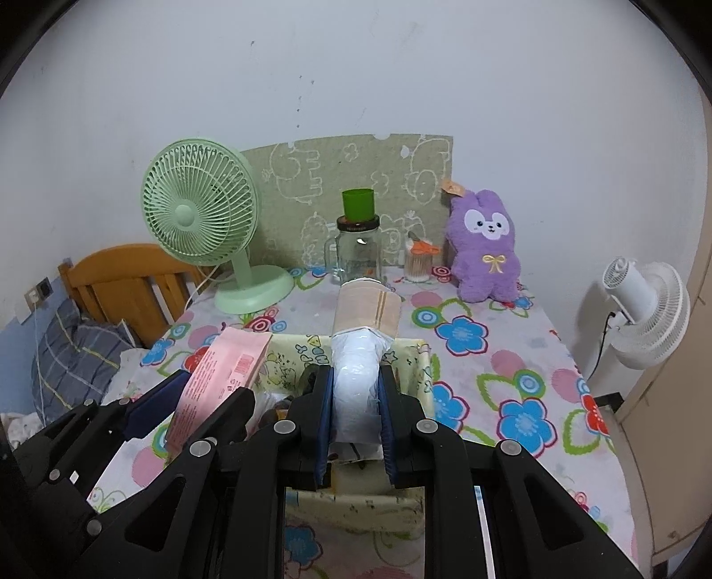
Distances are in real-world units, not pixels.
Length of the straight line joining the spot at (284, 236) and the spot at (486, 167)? 45.7 cm
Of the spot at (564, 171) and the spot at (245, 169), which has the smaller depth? The spot at (245, 169)
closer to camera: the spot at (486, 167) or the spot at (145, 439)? The spot at (145, 439)
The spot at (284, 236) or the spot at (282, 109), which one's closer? The spot at (282, 109)
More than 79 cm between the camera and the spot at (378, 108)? No
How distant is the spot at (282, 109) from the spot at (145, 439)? 60.5 cm
